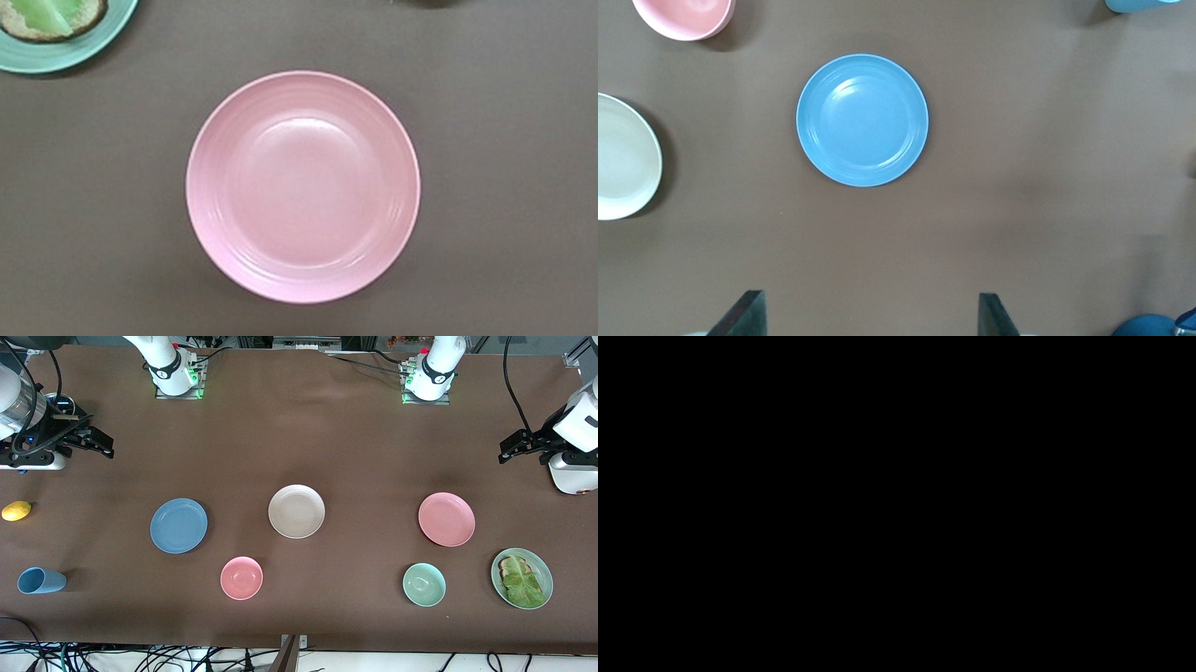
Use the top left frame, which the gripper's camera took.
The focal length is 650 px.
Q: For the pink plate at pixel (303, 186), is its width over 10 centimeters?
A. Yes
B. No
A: A
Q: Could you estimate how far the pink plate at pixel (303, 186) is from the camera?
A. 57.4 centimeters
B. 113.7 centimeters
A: A
